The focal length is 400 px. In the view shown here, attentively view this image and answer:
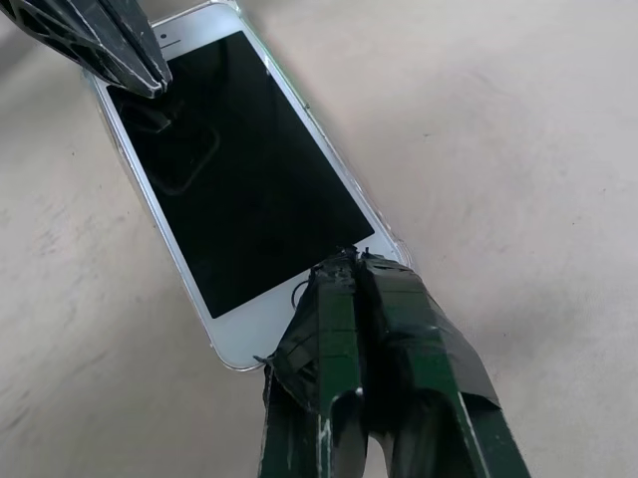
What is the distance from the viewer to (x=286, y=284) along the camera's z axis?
0.364 feet

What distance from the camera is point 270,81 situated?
0.131 m

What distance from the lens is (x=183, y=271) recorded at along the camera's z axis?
11.3 cm

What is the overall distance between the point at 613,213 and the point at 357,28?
0.101 meters

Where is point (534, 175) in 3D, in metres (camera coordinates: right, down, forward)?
(0.068, -0.019, 0.120)

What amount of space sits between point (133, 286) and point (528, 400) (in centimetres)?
11.4

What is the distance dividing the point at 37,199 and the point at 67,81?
0.140 ft

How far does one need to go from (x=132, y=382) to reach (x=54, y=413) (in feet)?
0.072

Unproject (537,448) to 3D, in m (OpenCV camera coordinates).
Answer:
(0.058, 0.054, 0.100)

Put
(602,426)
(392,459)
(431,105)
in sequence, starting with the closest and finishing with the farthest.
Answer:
(392,459)
(602,426)
(431,105)

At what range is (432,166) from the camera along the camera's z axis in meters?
0.123

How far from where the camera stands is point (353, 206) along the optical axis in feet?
0.389

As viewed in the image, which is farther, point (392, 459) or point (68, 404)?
point (68, 404)

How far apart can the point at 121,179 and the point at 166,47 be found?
0.164ft

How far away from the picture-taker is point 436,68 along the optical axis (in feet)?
0.431

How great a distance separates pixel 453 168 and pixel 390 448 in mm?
87

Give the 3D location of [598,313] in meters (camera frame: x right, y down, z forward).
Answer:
(0.079, 0.021, 0.108)

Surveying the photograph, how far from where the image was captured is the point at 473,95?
0.421 ft

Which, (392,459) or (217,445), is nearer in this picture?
(392,459)

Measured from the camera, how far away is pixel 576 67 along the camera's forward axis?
0.129 meters

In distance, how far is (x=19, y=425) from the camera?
10.5 cm

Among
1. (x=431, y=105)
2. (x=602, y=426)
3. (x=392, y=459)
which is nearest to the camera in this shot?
(x=392, y=459)
